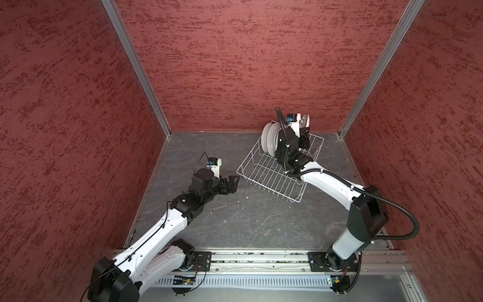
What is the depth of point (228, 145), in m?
1.18
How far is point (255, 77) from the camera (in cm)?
96.7
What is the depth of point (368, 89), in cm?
102.3
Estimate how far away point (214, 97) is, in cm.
106.5
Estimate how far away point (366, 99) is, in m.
1.05
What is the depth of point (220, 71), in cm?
94.2
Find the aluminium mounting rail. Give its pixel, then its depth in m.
(374, 261), 0.774 m
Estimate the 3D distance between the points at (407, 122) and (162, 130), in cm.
133.4
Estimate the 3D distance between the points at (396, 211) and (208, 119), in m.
1.11
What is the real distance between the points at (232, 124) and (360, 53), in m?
0.80
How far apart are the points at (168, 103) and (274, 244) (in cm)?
97.8
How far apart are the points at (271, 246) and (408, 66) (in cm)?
97.5
